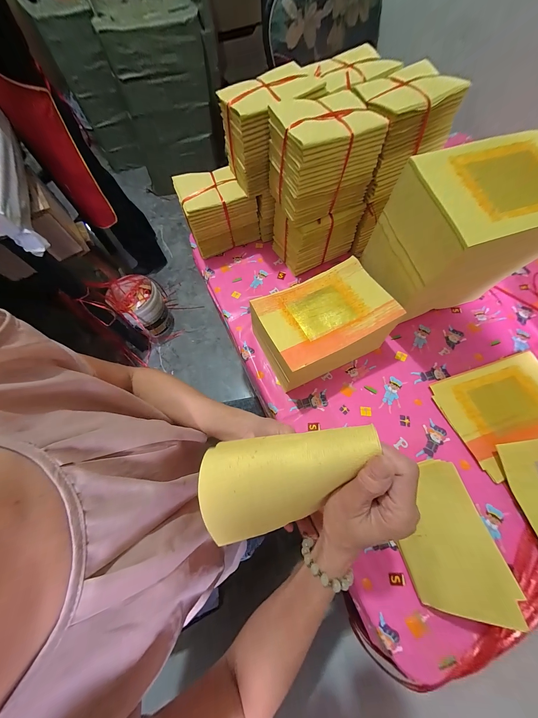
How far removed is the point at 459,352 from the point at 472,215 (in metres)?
0.293

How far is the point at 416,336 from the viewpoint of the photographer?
51.7 cm

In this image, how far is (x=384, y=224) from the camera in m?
0.418

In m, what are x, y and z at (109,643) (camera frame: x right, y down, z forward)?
(-0.105, 0.187, 0.155)

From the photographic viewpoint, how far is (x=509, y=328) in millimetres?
514

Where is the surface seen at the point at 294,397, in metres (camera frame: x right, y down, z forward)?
(0.052, 0.079, 0.480)

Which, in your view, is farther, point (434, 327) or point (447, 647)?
point (434, 327)

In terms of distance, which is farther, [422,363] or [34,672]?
[422,363]

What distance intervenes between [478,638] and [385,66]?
3.027 feet

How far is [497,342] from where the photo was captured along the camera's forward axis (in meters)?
0.502

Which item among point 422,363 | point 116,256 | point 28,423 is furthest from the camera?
point 116,256

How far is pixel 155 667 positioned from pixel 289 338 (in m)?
0.379

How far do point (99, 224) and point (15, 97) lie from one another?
464mm

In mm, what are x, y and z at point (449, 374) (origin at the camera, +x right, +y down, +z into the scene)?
(367, 32, 479)

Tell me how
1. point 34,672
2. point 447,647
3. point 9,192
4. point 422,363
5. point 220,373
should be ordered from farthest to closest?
point 220,373
point 9,192
point 422,363
point 447,647
point 34,672

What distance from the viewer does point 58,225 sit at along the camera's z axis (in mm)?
921

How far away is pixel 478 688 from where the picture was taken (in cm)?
30.4

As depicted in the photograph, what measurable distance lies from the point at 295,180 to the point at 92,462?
1.566 feet

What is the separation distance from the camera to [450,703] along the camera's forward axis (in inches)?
12.11

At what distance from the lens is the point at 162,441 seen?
0.262 m

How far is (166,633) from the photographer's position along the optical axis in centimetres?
21.5

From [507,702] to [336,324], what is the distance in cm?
51.6

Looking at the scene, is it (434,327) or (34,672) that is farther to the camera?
(434,327)
